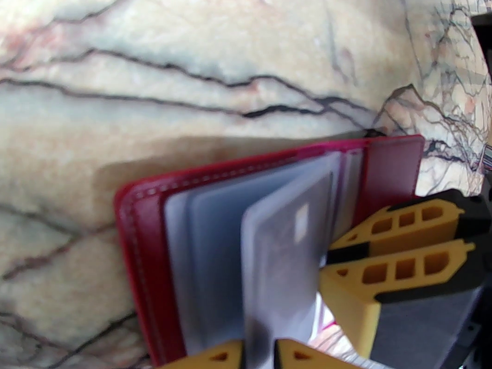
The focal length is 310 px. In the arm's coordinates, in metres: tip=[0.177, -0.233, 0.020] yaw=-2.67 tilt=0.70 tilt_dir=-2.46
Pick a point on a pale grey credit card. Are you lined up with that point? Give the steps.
Pale grey credit card: at (289, 243)
Where the gripper would land, going straight down: (232, 329)
Gap right in the picture ≈ 0.017 m
Gap up in the picture ≈ 0.031 m
Picture right, in the arm's axes = (cos(yaw), sin(yaw)) = (cos(-2.67), sin(-2.67)) = (-0.891, -0.454)
Picture up, in the arm's axes = (-sin(yaw), cos(yaw)) = (0.454, -0.891)
Move = gap right × picture right + gap up × picture up = 0.017 × (-0.891, -0.454) + 0.031 × (0.454, -0.891) = (-0.001, -0.035) m
Goal = tip + move = (0.177, -0.233) + (-0.001, -0.035) = (0.176, -0.268) m
Length of the move = √((-0.001)² + (-0.035)²) = 0.035 m
Lined up (within 0.02 m)? 0.035 ≥ 0.02, so no
